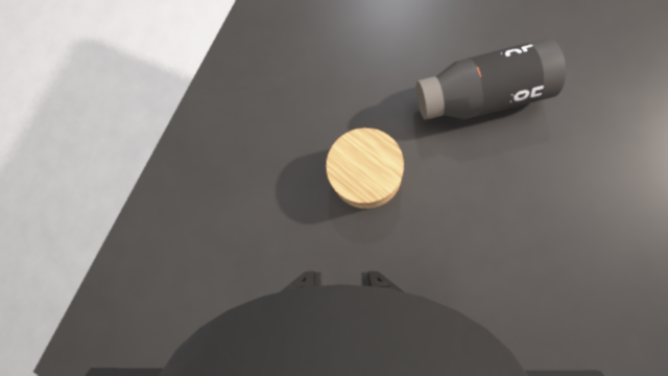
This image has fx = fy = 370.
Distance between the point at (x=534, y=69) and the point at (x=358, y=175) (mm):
143
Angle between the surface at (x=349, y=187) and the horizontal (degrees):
0
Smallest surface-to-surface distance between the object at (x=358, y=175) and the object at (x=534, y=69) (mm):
31
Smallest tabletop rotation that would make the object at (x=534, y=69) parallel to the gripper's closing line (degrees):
12
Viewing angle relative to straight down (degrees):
14
